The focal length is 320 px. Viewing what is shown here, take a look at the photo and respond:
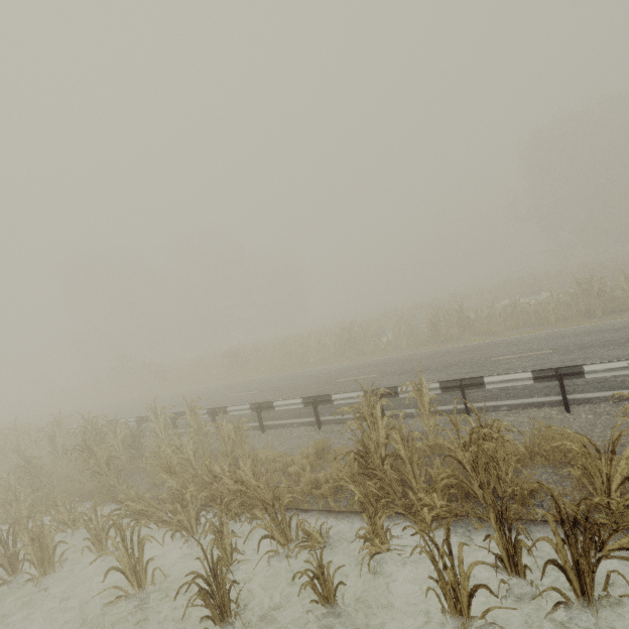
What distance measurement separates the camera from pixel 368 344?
19.5 metres

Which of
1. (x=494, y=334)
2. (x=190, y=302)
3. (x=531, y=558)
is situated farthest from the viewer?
(x=190, y=302)

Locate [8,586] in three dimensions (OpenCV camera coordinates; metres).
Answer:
(-6.17, 5.48, 6.41)

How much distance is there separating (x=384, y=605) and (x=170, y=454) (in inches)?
214

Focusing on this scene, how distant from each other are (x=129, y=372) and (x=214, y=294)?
58.2 feet

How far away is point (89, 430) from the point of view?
33.0ft

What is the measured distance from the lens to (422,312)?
26822 mm

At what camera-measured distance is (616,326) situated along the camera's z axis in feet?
38.1

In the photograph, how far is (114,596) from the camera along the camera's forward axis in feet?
19.8

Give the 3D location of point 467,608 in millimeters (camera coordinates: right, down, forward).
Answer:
(1714, 3313, 3622)

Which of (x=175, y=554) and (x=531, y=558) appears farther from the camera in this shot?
(x=175, y=554)

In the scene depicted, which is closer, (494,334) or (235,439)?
(235,439)

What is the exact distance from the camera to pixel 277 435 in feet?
32.3

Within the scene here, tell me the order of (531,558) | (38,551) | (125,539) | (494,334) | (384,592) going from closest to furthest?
1. (531,558)
2. (384,592)
3. (125,539)
4. (38,551)
5. (494,334)

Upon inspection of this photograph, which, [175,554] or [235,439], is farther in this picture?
[235,439]

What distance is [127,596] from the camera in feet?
17.2

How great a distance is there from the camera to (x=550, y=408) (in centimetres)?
731
